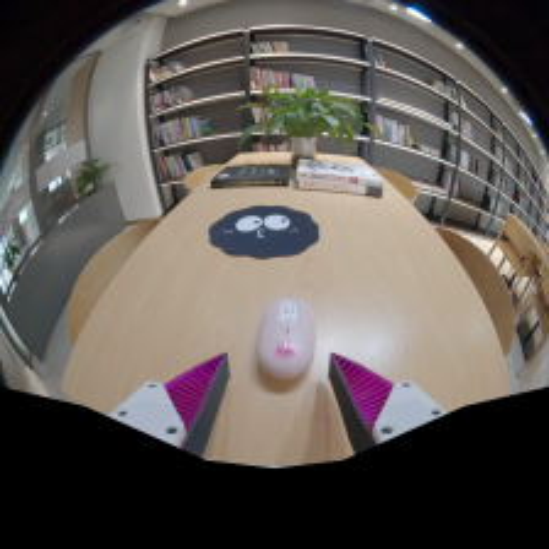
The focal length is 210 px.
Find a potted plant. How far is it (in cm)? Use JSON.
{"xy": [300, 116], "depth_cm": 55.5}
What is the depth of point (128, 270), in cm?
33.4
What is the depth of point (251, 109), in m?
1.526
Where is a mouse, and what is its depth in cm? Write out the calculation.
Location: (287, 339)
Endpoints: (258, 338), (314, 338)
Size in the image = 314 - 258 = 56 px
Actual size ≈ 5.6 cm
Depth = focal length · actual size / size in the image = 210 · 5.6 / 56 = 21.0 cm
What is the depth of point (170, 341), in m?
0.231
